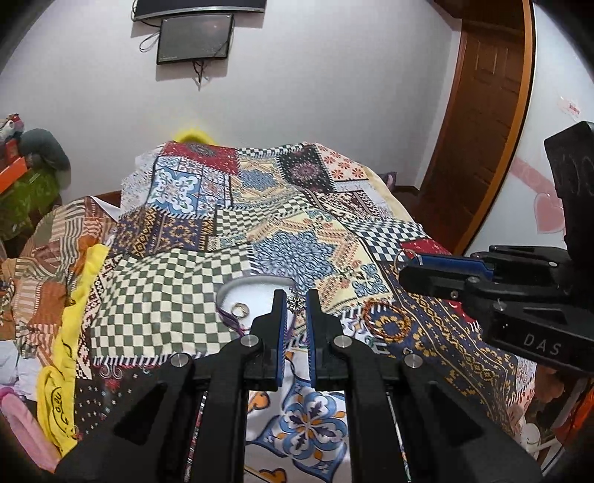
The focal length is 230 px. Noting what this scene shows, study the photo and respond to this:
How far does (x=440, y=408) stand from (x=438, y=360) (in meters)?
0.21

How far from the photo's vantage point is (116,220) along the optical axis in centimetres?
65.0

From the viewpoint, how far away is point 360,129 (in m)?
1.53

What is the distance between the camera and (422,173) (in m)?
2.01

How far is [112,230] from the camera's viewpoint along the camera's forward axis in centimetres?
63.5

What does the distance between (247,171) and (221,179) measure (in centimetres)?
11.4

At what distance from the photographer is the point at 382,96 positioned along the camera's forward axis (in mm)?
1396

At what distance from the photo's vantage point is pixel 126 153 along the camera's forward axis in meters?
1.03

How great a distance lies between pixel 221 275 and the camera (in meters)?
0.31

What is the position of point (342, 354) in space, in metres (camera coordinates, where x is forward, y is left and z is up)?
(0.073, -0.016, -0.041)

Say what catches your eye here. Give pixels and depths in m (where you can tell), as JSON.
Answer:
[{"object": "patchwork bedspread", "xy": [281, 230], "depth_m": 0.398}, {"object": "beaded bracelet", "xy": [386, 321]}, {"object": "gold ring", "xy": [240, 309]}, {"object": "wooden door", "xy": [489, 111]}, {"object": "white heart-shaped tray", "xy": [232, 288], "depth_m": 0.277}]

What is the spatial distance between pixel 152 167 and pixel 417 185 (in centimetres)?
234.5

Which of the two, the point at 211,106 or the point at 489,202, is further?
the point at 211,106

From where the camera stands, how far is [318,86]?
122.8 centimetres

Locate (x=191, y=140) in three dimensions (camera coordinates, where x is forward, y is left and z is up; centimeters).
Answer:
(114.7, 62.2, 58.1)

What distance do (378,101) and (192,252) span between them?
169.5cm

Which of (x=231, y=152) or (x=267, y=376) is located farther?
(x=231, y=152)

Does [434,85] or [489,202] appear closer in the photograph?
[489,202]
